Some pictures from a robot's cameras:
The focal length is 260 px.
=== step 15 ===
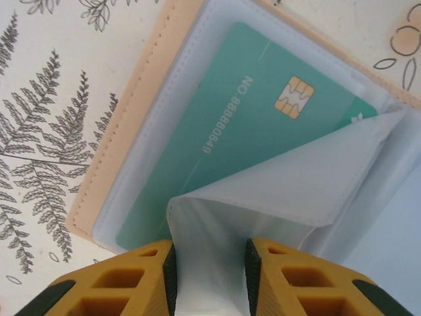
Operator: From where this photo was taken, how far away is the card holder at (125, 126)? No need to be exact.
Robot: Roughly 97 millimeters.
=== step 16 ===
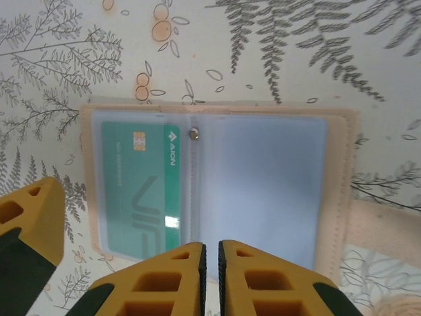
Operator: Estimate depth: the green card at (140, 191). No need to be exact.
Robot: Looks like 171 millimeters.
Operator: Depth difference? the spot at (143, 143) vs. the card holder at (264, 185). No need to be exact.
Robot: That's about 22 millimeters.
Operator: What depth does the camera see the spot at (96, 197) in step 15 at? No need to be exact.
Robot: It's roughly 103 millimeters from the lens.
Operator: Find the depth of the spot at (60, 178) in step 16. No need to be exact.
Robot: Close to 202 millimeters.
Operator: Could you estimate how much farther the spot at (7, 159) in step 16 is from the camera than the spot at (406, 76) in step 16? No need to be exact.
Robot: Something like 118 millimeters.
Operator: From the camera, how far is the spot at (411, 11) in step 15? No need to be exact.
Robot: The depth is 83 millimeters.
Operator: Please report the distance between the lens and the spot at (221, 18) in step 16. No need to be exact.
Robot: I'd say 134 millimeters.
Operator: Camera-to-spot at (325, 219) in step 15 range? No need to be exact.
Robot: About 88 millimeters from the camera.
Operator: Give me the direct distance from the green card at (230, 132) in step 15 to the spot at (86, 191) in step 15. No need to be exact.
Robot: Roughly 63 millimeters.
